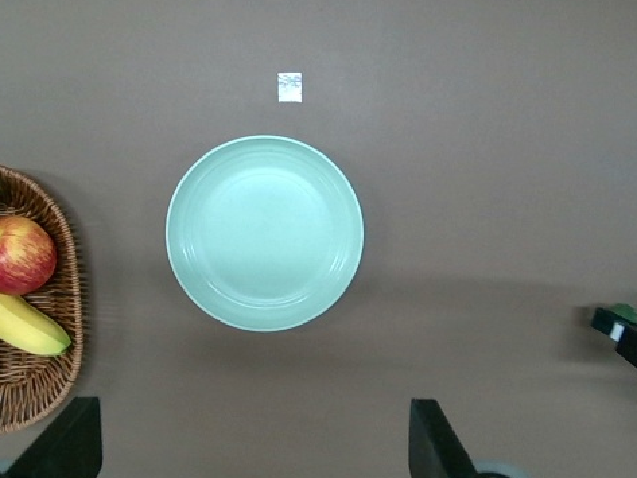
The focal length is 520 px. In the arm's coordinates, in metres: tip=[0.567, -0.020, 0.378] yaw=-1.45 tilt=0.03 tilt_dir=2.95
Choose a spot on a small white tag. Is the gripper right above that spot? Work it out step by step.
Small white tag: at (290, 86)
Spot straight below the gripper: (283, 230)
Error right in the picture ≈ 0.011 m
Error up in the picture ≈ 0.148 m
Picture right, in the arm's axes = (cos(yaw), sin(yaw)) = (cos(-1.45), sin(-1.45)) = (0.121, -0.993)
Picture up, in the arm's axes = (-sin(yaw), cos(yaw)) = (0.993, 0.121)
Move = error right * picture right + error up * picture up = 0.011 * (0.121, -0.993) + 0.148 * (0.993, 0.121) = (0.148, 0.007) m
Target = tip + move = (0.567, -0.020) + (0.148, 0.007) = (0.715, -0.013) m
Distance to move = sqrt(0.148^2 + 0.007^2) = 0.148 m
Lined up (within 0.02 m)? 0.148 >= 0.02, so no
